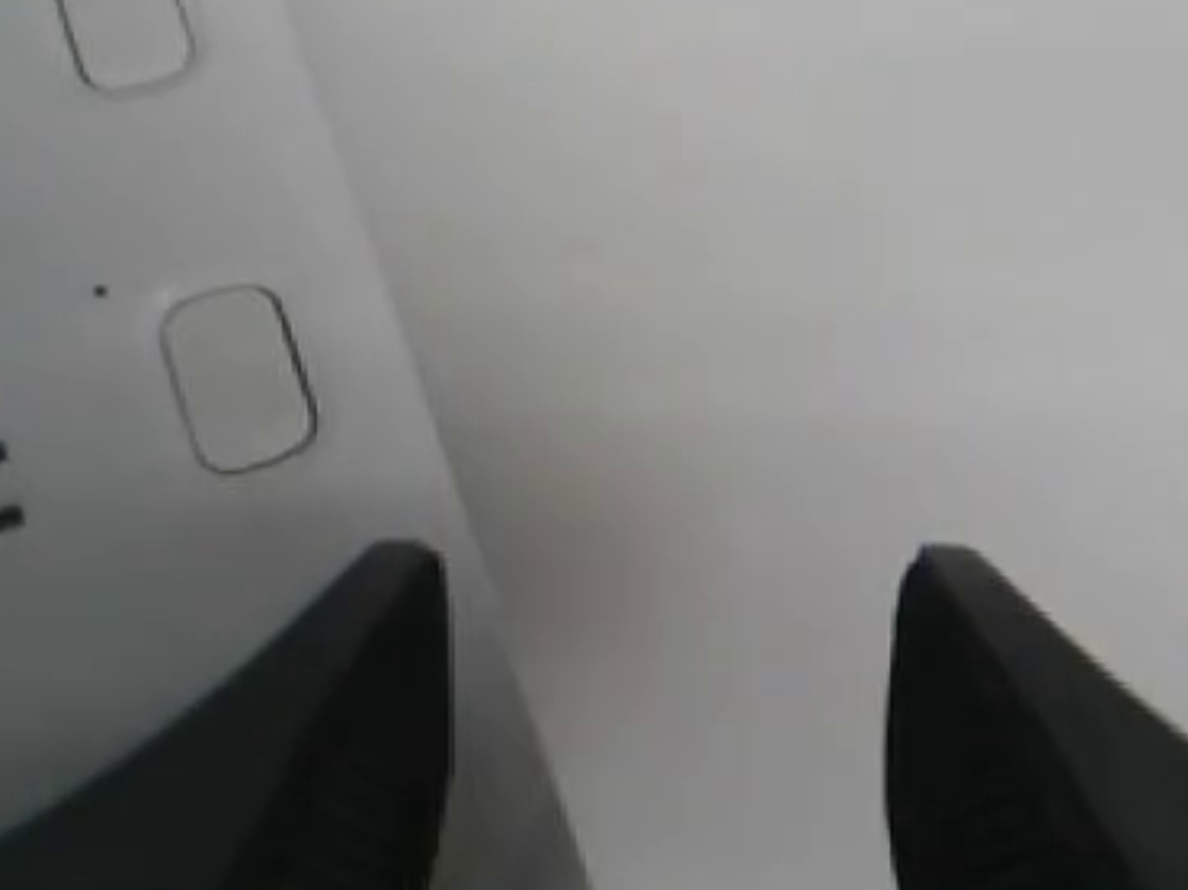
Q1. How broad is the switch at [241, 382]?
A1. 1.1 centimeters

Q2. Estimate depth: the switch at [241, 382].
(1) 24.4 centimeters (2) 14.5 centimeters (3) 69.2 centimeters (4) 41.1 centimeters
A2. 2

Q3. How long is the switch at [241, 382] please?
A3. 1.7 centimeters

